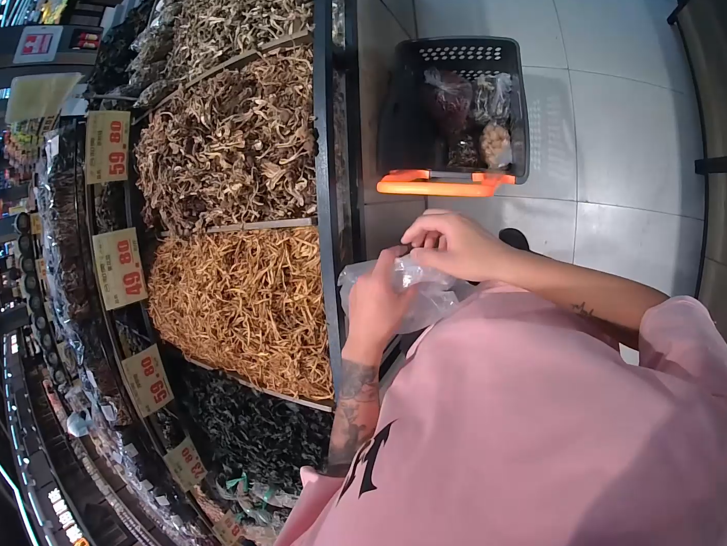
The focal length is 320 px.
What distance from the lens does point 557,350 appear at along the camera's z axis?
8.13 inches

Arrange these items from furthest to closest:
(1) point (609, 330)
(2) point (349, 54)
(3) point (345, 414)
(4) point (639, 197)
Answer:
(4) point (639, 197)
(2) point (349, 54)
(3) point (345, 414)
(1) point (609, 330)

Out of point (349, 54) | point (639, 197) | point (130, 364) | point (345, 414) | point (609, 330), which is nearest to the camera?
point (609, 330)

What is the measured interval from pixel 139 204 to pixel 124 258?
0.220m

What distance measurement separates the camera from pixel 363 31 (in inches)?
25.67

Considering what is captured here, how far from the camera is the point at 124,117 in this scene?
2.142ft

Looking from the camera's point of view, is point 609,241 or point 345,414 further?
point 609,241

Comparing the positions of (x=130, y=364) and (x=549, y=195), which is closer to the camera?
(x=130, y=364)

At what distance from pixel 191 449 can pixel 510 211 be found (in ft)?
5.325

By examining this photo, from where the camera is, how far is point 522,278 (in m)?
0.314

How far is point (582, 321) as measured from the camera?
1.009ft

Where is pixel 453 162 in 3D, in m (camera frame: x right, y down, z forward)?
(0.357, -0.446, 1.174)

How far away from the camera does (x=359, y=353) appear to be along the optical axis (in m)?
0.393

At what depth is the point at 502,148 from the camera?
1003 millimetres

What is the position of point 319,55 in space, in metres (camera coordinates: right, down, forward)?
(-0.095, -0.440, 0.524)

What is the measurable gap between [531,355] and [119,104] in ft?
4.032

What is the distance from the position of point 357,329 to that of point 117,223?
1.142 metres

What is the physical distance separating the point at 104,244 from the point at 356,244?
71.6 cm

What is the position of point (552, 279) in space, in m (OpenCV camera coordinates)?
(0.208, 0.007, 0.303)

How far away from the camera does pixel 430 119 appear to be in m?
1.124

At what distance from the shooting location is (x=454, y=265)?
0.337m

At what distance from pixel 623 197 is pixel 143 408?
207.0cm
